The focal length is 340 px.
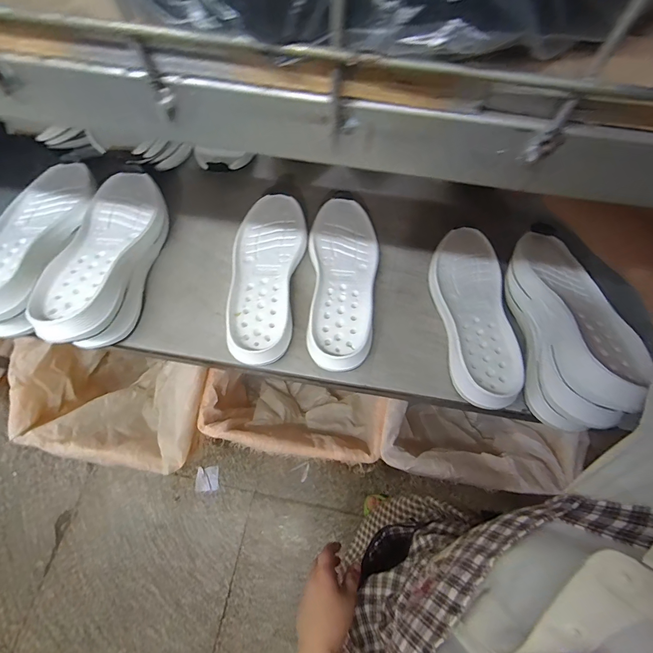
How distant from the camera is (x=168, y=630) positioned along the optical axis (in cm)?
112.9

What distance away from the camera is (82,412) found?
3.148 feet

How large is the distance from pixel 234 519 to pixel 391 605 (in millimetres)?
1006

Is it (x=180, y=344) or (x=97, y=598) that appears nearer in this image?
(x=180, y=344)

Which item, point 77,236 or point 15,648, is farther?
point 15,648

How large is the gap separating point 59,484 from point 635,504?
1.684 m

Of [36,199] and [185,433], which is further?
[185,433]

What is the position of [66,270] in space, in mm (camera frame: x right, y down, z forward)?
(-345, -74, 456)

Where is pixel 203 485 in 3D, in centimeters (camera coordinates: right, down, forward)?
(-46.0, 59.5, 129.0)

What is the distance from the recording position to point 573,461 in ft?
2.697

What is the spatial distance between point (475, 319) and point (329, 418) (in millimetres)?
671

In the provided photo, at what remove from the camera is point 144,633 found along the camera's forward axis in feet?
3.709

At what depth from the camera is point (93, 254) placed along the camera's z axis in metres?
0.473

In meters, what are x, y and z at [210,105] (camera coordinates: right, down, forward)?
(-0.045, -0.086, 0.134)

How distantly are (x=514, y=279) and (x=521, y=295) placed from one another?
2.6cm

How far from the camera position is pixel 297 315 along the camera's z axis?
20.02 inches

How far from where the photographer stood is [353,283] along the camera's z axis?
20.00 inches

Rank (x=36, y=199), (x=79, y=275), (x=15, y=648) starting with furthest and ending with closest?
(x=15, y=648) → (x=36, y=199) → (x=79, y=275)

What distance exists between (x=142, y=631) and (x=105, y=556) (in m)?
0.269

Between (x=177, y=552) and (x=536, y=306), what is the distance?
137.2 cm

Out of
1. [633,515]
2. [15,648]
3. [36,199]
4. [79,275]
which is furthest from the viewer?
[15,648]

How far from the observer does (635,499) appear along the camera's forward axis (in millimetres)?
224

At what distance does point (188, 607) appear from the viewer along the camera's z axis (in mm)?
1153
